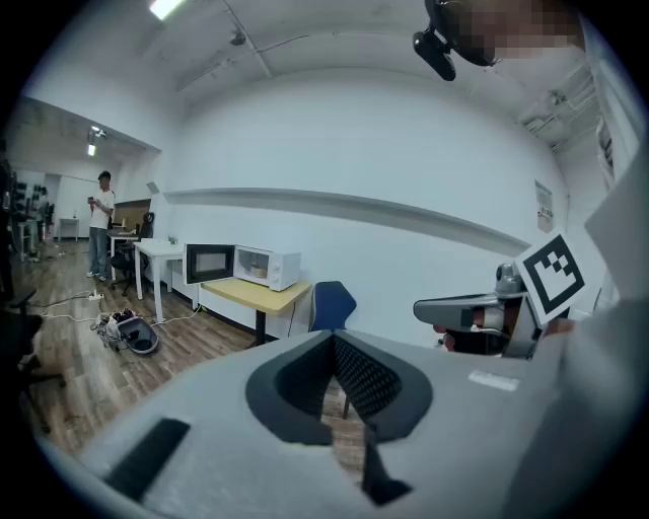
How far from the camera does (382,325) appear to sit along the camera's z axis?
1.210m

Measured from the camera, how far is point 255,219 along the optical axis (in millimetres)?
1397

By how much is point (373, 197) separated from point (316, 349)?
3.716ft

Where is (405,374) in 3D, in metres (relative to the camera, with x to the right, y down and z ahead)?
(0.034, 0.051, 0.053)

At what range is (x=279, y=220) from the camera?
134.6 cm

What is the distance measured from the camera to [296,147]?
1.130m

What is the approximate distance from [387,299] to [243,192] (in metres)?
1.703

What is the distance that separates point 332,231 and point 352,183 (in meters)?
0.411

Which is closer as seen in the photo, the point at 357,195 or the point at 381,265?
the point at 357,195

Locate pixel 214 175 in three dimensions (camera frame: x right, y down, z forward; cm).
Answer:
(-121.0, -88.7, 131.8)

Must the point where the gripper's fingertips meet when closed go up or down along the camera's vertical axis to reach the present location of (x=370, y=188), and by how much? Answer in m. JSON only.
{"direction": "up", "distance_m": 0.566}

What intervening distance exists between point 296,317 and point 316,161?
1.371m

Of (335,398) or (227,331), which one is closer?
(335,398)

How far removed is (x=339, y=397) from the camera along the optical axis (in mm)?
1032

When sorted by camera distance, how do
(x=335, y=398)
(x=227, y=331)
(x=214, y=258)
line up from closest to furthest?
(x=214, y=258)
(x=335, y=398)
(x=227, y=331)

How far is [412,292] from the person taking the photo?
3.775 ft

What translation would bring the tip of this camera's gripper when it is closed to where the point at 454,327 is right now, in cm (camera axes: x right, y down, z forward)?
(13.3, 2.4, 2.1)

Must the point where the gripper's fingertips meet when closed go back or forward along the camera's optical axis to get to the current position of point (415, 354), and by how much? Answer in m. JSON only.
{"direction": "back", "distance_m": 0.041}

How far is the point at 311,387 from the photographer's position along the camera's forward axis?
79 millimetres

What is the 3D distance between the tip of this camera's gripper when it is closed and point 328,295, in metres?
0.976

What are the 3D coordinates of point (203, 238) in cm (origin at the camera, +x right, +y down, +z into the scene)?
(-149.8, -23.3, 156.0)

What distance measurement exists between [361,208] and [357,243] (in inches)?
11.61

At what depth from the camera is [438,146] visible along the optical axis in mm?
920

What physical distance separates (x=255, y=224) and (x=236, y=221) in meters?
0.248

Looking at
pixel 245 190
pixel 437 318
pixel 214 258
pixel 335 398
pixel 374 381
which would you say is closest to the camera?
pixel 374 381

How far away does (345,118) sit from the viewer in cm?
103.8
